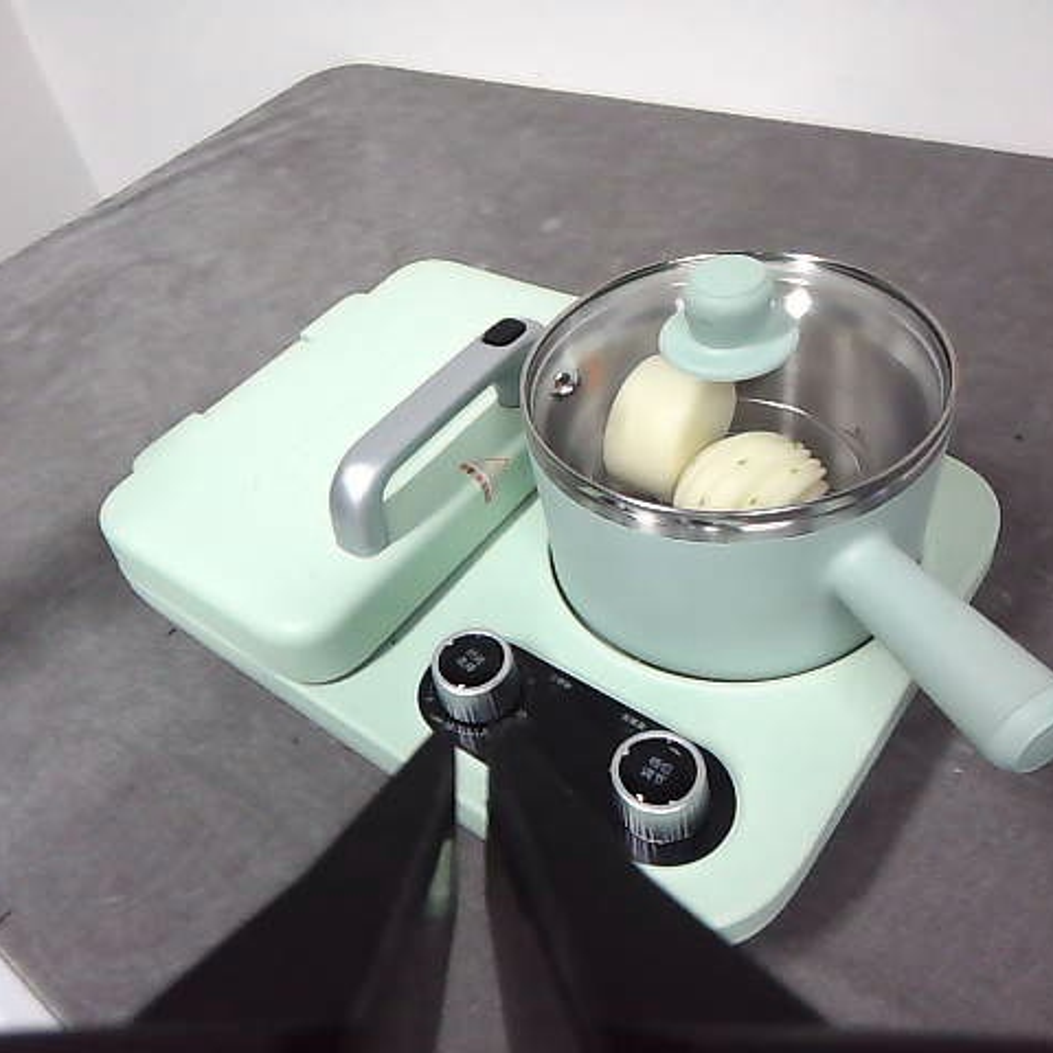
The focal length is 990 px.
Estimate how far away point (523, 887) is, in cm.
9.2
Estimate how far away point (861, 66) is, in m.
0.742
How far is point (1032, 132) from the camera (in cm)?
69.5
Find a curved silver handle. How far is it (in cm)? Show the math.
Location: (490, 360)
Edge pixels: (334, 533), (531, 320)
Size in pixels = √((531 - 334)² + (533 - 320)²) = 290 px
Actual size ≈ 13.2 cm
Distance = focal length · actual size / size in pixels = 990 · 13.2 / 290 = 45.1 cm
